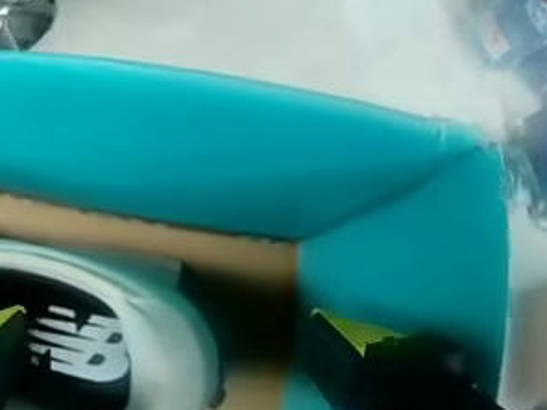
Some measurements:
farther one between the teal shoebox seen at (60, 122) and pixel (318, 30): Pixel (318, 30)
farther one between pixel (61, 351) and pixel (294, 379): Pixel (294, 379)
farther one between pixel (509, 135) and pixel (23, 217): Pixel (509, 135)
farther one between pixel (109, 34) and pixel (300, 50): Pixel (300, 50)
